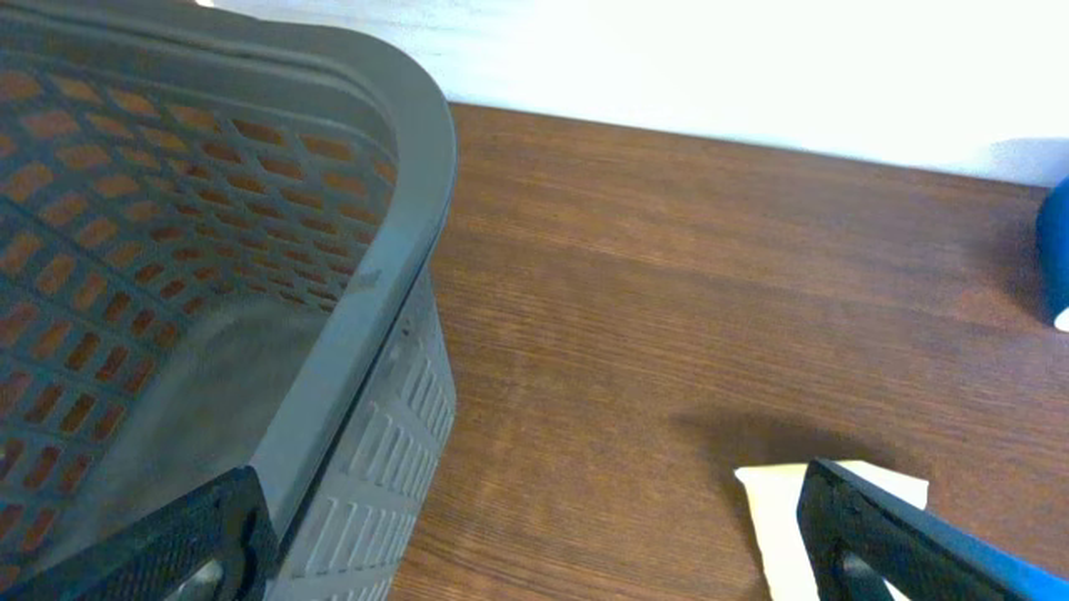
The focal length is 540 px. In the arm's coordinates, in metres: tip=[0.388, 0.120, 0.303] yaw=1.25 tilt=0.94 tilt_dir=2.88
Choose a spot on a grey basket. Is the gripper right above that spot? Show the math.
Grey basket: pixel (227, 144)
Spot straight below the gripper: (566, 559)
Offset right in the picture ≈ -0.159 m
Offset up in the picture ≈ 0.175 m
Picture right, in the arm's axes = (cos(yaw), sin(yaw)) = (cos(1.25), sin(1.25)) = (0.315, 0.949)
Picture up, in the arm's axes = (-sin(yaw), cos(yaw)) = (-0.949, 0.315)
Move = offset right * picture right + offset up * picture up = -0.159 * (0.315, 0.949) + 0.175 * (-0.949, 0.315) = (-0.216, -0.096) m
New position = tip + move = (0.388, 0.120) + (-0.216, -0.096) = (0.172, 0.024) m
Distance to move = sqrt((-0.216)^2 + (-0.096)^2) = 0.236 m
Lined up (within 0.02 m)? 0.236 >= 0.02, so no
